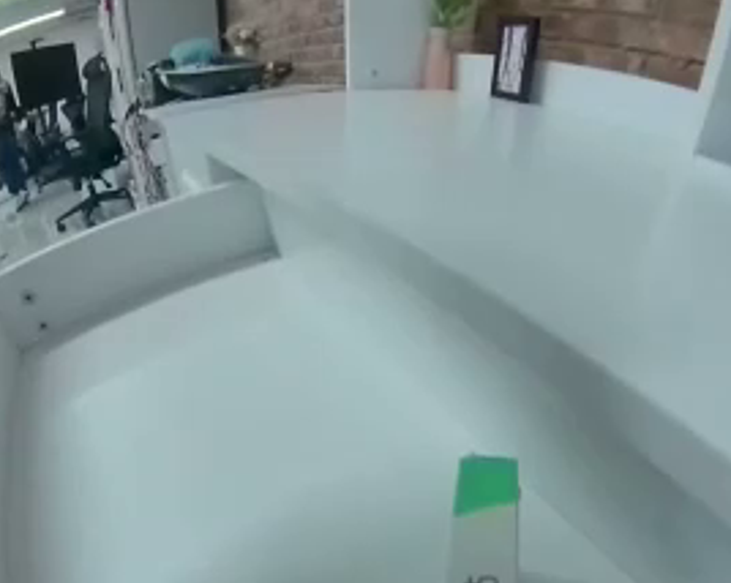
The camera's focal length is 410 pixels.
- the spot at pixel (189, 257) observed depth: 17.3 inches.
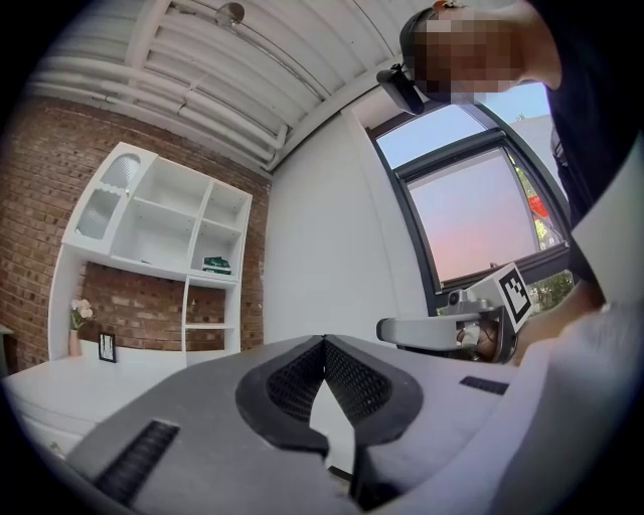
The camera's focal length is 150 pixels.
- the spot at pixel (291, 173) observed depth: 57.5 inches.
